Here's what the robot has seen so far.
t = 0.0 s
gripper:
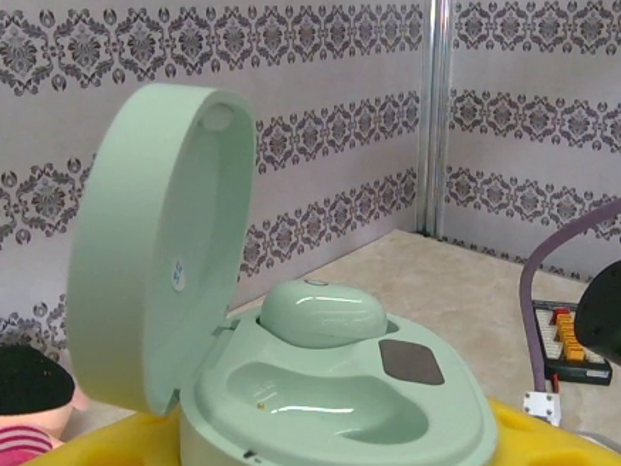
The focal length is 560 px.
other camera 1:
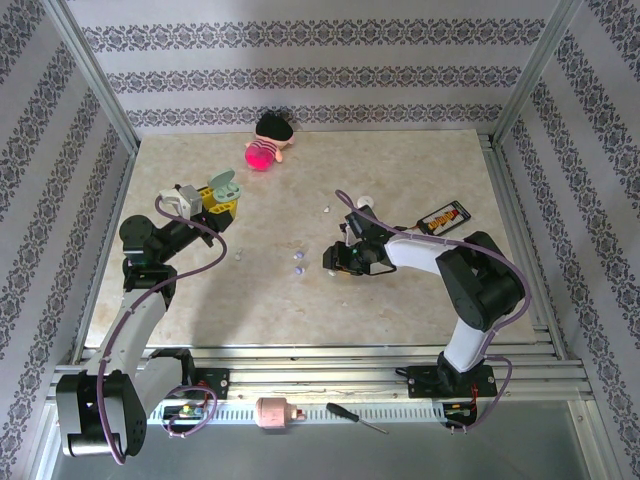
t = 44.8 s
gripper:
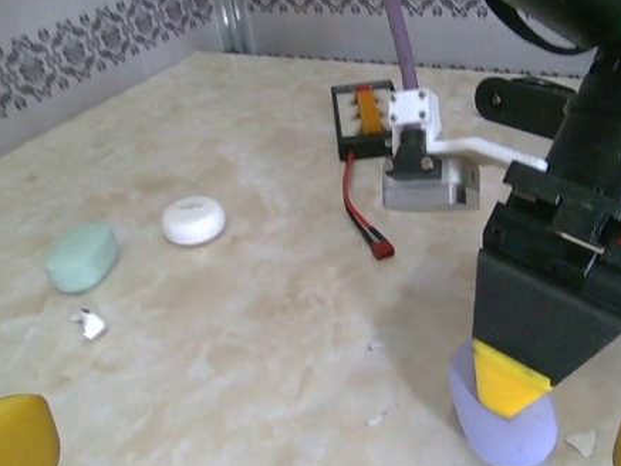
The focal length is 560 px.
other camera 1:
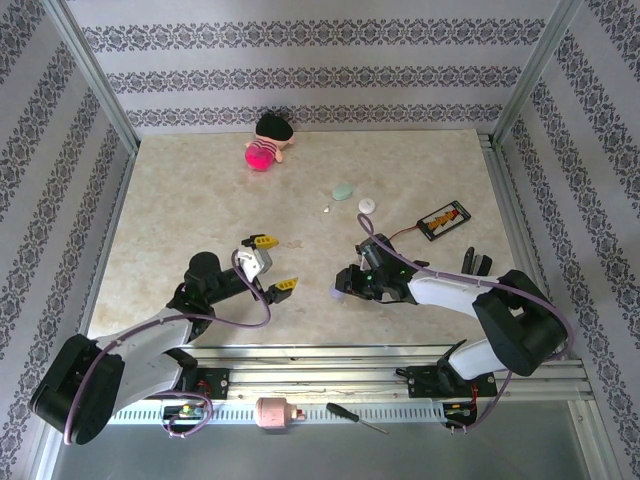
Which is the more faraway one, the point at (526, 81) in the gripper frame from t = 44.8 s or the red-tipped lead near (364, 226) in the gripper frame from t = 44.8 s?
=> The point at (526, 81) in the gripper frame from t = 44.8 s.
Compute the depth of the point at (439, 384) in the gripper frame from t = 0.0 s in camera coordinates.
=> Roughly 0.081 m.
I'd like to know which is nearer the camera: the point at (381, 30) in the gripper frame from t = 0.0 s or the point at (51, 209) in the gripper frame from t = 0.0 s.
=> The point at (51, 209) in the gripper frame from t = 0.0 s.
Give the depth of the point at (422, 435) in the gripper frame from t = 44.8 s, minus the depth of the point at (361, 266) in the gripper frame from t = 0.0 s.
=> -0.581 m.
